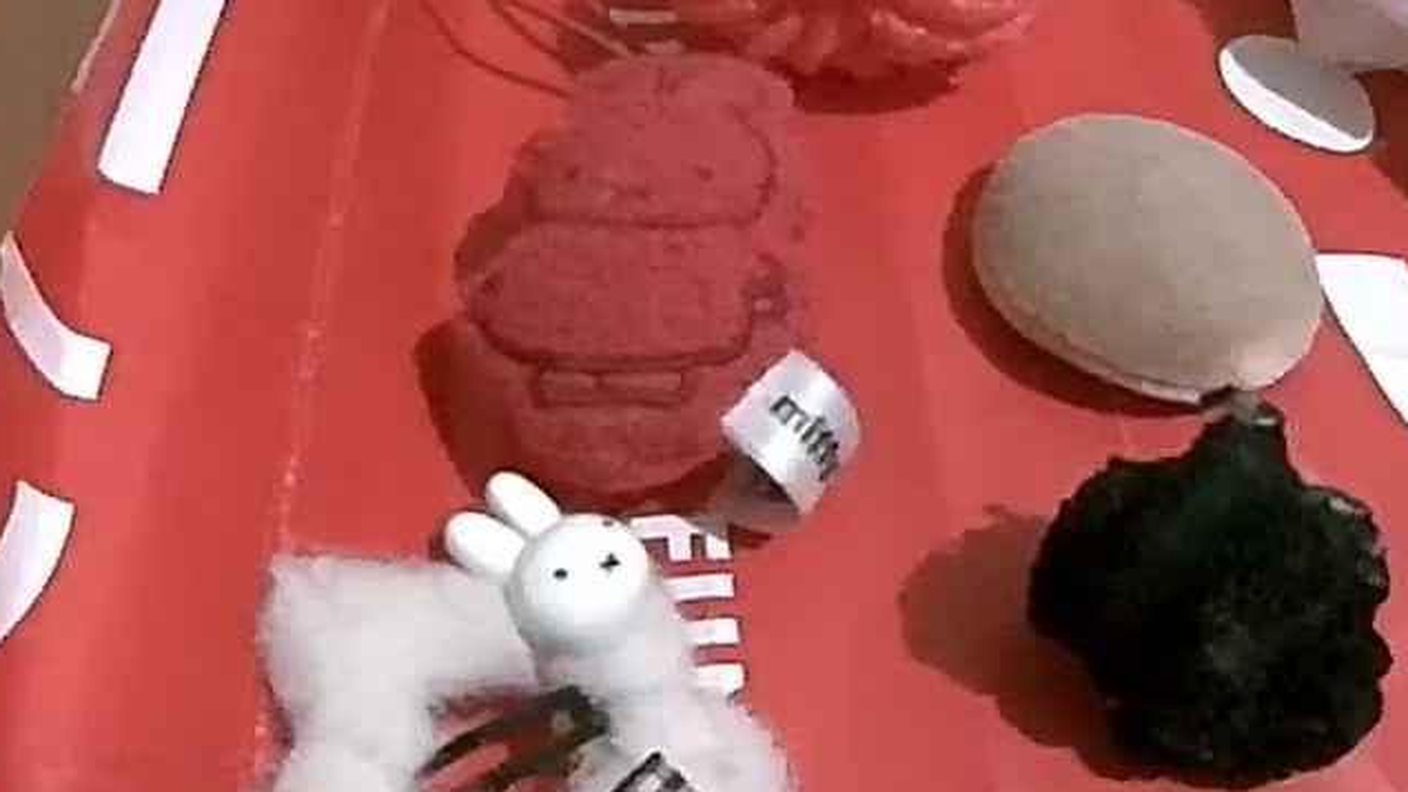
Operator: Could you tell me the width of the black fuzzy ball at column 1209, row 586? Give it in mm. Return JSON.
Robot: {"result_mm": 37}
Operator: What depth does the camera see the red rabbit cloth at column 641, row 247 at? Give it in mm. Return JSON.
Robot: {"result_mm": 160}
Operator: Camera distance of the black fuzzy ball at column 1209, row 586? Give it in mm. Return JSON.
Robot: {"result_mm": 141}
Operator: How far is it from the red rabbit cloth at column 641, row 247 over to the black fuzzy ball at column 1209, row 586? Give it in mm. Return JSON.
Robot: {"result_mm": 77}
